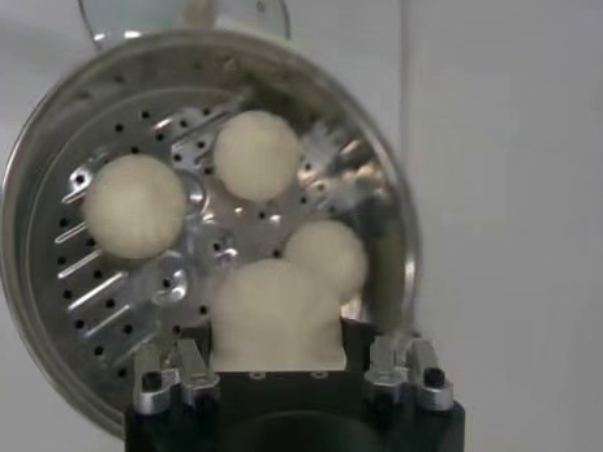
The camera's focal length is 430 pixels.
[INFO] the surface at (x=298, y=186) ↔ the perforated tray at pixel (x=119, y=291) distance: 179 mm
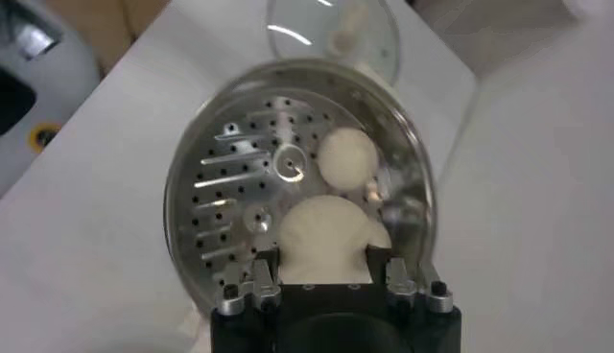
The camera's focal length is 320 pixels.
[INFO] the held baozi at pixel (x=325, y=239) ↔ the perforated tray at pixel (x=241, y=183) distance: 156 mm
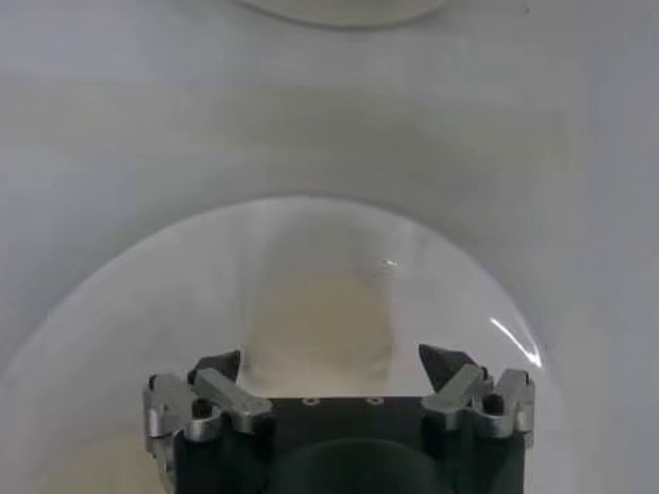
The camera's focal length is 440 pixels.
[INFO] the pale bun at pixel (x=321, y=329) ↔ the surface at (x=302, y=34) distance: 171 mm
